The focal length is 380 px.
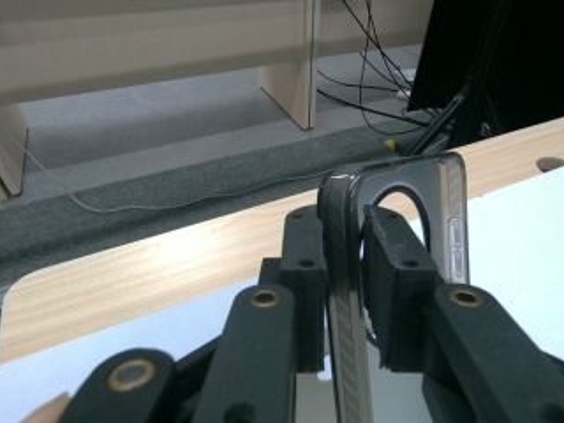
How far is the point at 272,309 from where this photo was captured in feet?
0.221

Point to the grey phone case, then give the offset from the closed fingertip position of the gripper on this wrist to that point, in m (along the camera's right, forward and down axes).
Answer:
(432, 205), offset (0.034, 0.015, -0.010)

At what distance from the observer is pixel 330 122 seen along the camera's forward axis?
184.2 cm

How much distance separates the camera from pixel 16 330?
0.930 ft

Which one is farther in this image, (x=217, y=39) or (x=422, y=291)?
(x=217, y=39)

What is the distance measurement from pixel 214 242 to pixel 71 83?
1271 millimetres

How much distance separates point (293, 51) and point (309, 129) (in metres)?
0.373

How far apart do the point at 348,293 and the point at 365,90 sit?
2161 millimetres

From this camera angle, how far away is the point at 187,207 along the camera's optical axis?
4.610ft

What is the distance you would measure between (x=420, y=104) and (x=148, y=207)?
1.126 metres

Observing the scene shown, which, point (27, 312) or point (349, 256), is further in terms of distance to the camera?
point (27, 312)

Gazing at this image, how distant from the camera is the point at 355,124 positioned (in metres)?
1.829

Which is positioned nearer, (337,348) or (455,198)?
(337,348)

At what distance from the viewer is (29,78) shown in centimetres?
128.3

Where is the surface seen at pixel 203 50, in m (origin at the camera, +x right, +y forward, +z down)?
(-0.283, 1.418, -0.590)

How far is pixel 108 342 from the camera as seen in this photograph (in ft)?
0.822

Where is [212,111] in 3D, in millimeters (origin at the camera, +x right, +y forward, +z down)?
(-346, 1956, -502)

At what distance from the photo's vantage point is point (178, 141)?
5.736ft
